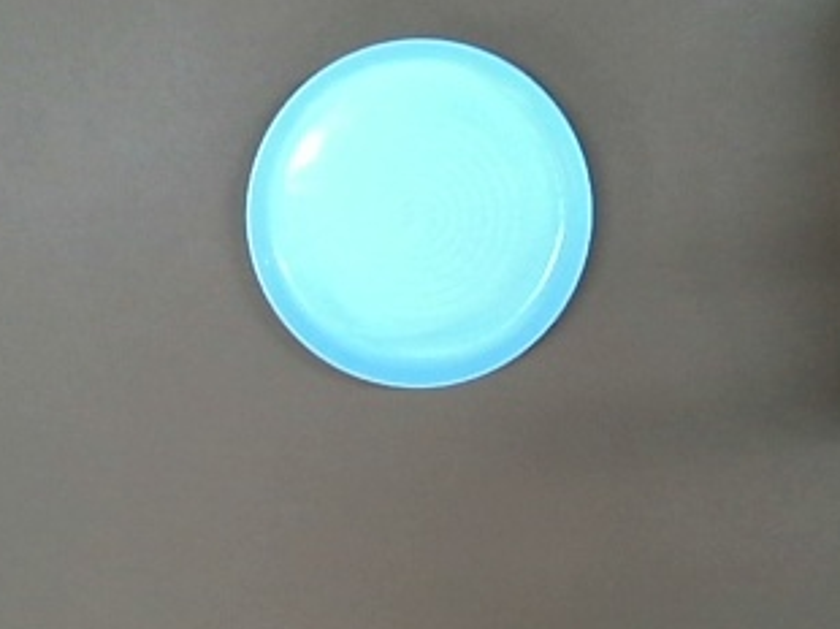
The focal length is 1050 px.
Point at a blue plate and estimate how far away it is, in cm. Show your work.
Location: (418, 215)
Edges: (420, 39), (420, 389)
Span in pixels = 389 − 39 = 350 px
True span ≈ 18.7 cm
Distance = focal length × true span / span in pixels = 1050 × 18.7 / 350 = 56.1 cm
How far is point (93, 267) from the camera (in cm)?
60.0
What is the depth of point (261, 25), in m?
0.569
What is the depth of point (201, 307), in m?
0.601
